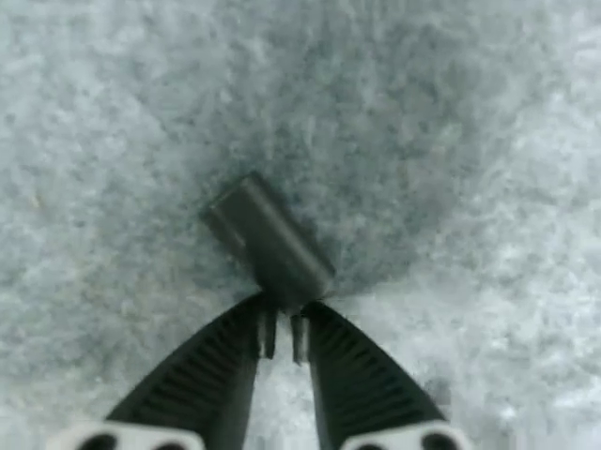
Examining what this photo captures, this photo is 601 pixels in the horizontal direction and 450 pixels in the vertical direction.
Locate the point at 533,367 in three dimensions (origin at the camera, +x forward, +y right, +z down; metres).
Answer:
(0.128, 0.067, 0.043)

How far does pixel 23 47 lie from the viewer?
9.7 cm

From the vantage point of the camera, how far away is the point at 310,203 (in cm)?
11.1

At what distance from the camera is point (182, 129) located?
4.09 inches

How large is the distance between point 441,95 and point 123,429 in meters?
0.100

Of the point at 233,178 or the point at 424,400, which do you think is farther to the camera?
the point at 233,178

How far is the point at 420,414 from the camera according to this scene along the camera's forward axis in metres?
0.081

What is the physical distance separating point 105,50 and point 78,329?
0.234 feet

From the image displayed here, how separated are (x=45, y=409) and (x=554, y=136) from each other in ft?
0.516

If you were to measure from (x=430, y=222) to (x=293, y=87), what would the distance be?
0.051 meters

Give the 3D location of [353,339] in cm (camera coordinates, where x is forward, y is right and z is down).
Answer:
(10.3, 1.0, 2.8)

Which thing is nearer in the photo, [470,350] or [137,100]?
[137,100]

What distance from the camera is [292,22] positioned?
10.1 cm

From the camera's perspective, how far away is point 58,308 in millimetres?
111

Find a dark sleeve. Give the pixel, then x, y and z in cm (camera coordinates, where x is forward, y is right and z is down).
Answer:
[268, 240], at (10.6, -1.1, 0.4)

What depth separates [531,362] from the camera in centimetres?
12.8

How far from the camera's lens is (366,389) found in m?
0.089
